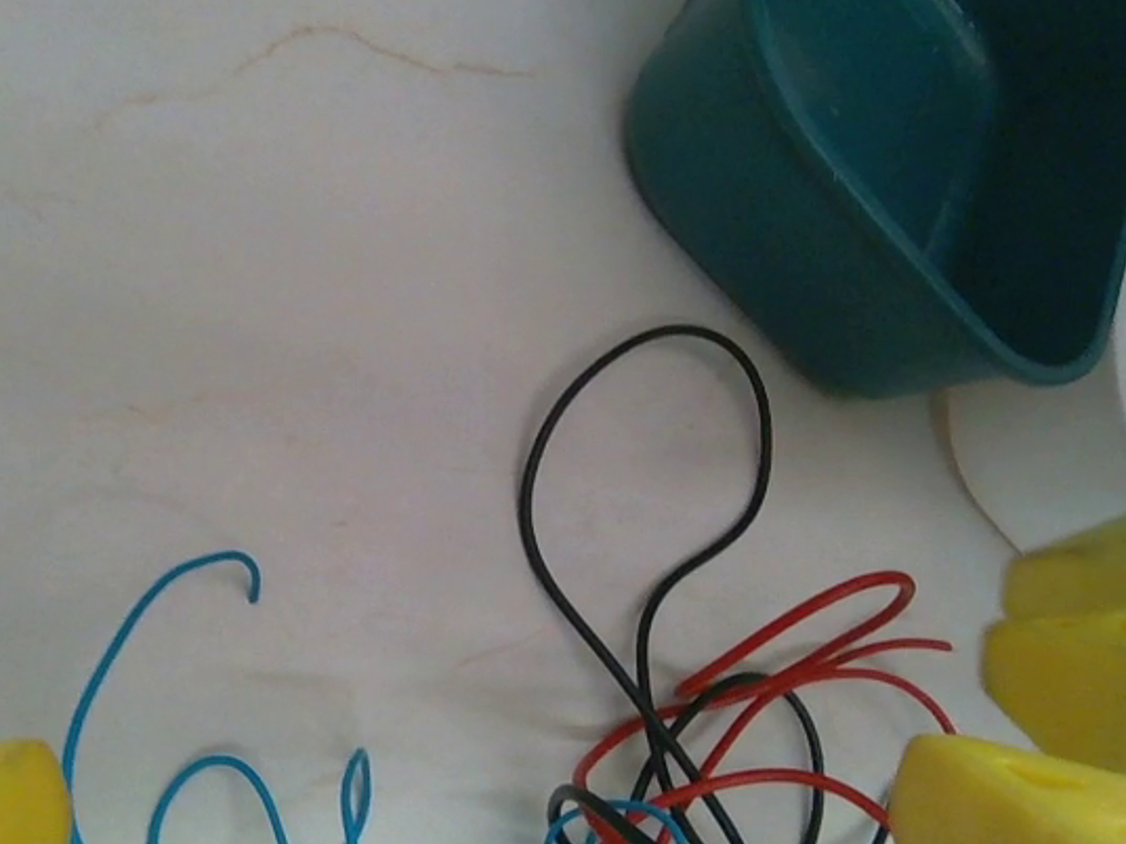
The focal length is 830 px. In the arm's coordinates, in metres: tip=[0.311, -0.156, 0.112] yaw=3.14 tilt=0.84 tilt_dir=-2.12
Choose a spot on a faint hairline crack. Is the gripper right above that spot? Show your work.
Faint hairline crack: at (305, 32)
Spot straight below the gripper: (252, 733)
Error right in the image ≈ 0.003 m
Error up in the image ≈ 0.172 m
Image right, in the arm's axes = (cos(yaw), sin(yaw)) = (cos(3.14), sin(3.14)) = (-1.000, 0.002)
Image up, in the arm's axes = (-sin(yaw), cos(yaw)) = (-0.002, -1.000)
Move = error right × image right + error up × image up = 0.003 × (-1.000, 0.002) + 0.172 × (-0.002, -1.000) = (-0.003, -0.172) m
New position = tip + move = (0.311, -0.156) + (-0.003, -0.172) = (0.308, -0.328) m
Length of the move = √((-0.003)² + (-0.172)²) = 0.172 m
Lined up (within 0.02 m)? 0.172 ≥ 0.02, so no
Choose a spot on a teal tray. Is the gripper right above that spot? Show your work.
Teal tray: at (889, 154)
Spot straight below the gripper: (252, 733)
Error right in the image ≈ 0.237 m
Error up in the image ≈ 0.208 m
Image right, in the arm's axes = (cos(yaw), sin(yaw)) = (cos(3.14), sin(3.14)) = (-1.000, 0.002)
Image up, in the arm's axes = (-sin(yaw), cos(yaw)) = (-0.002, -1.000)
Move = error right × image right + error up × image up = 0.237 × (-1.000, 0.002) + 0.208 × (-0.002, -1.000) = (-0.237, -0.208) m
New position = tip + move = (0.311, -0.156) + (-0.237, -0.208) = (0.074, -0.364) m
Length of the move = √((-0.237)² + (-0.208)²) = 0.315 m
Lined up (within 0.02 m)? 0.315 ≥ 0.02, so no
